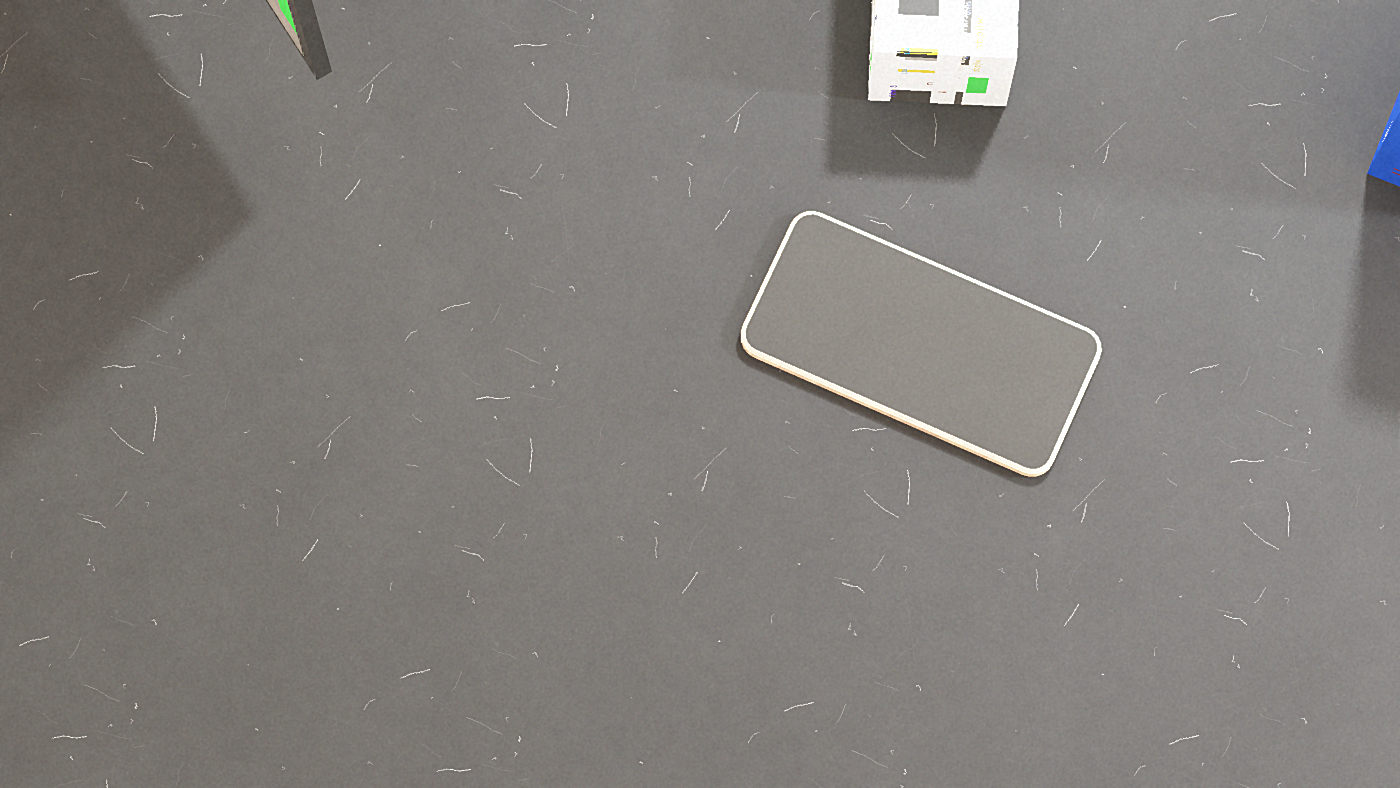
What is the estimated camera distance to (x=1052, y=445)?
1738 mm

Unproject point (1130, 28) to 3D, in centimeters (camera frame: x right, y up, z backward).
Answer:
(20.9, 17.7, -180.1)

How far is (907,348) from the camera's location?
1751mm

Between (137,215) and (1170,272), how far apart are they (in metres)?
0.494

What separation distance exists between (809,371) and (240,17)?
32.9 cm

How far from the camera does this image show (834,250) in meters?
1.763

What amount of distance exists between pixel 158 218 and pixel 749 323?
288 mm

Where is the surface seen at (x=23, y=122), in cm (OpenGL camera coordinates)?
(-32.6, 13.1, -179.0)

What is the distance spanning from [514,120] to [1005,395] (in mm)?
272

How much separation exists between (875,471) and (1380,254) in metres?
0.265

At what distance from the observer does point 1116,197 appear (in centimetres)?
177.9

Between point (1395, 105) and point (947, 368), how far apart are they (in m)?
0.251

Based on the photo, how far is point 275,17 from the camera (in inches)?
71.04

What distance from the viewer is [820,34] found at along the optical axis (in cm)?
180.1

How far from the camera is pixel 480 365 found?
69.19 inches

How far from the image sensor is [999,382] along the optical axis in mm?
1746

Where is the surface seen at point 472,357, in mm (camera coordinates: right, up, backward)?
(-108, 17, -1759)

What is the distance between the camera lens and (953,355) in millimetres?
1750
